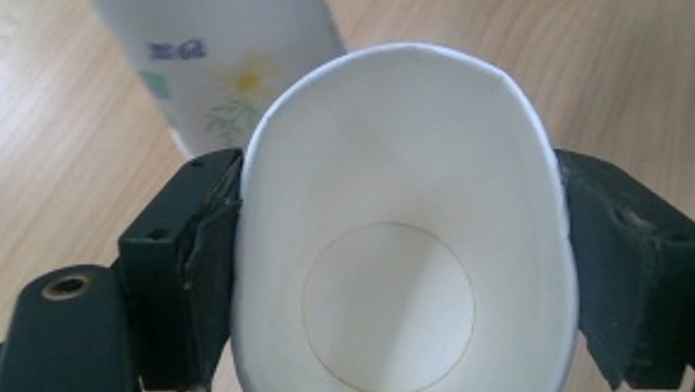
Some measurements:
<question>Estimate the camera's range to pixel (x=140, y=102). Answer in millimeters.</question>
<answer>about 333 millimeters</answer>
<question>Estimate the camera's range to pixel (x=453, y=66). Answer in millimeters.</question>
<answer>about 100 millimeters</answer>
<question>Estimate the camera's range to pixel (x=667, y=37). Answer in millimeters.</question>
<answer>about 285 millimeters</answer>
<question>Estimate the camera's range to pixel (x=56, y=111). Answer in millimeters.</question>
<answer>about 341 millimeters</answer>
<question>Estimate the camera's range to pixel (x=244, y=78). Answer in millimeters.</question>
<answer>about 140 millimeters</answer>
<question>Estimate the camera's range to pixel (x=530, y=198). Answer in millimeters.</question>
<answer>about 102 millimeters</answer>
